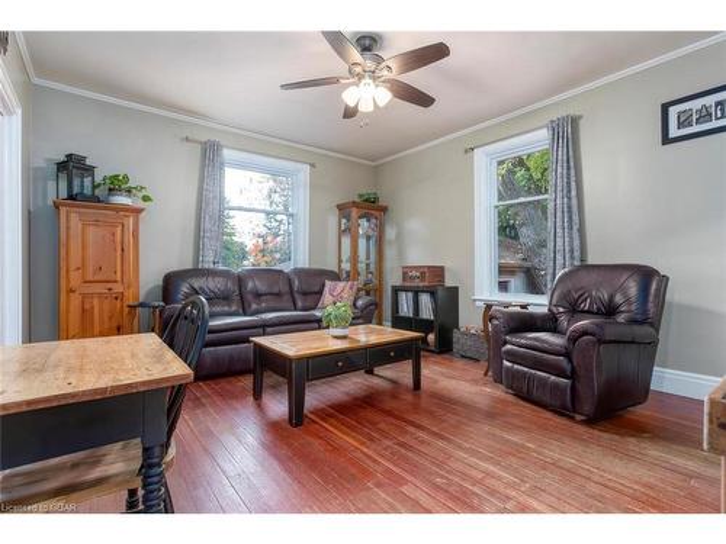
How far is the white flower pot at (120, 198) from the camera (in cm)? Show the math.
Opposite edges: (106, 197), (133, 199)
Physical size: about 24.7 cm
Size in pixels = sqrt((133 - 106)^2 + (199 - 197)^2) = 27 px
Focal length: about 360 px
Distance = focal length * physical size / size in pixels = 360 * 24.7 / 27 = 329.3 cm
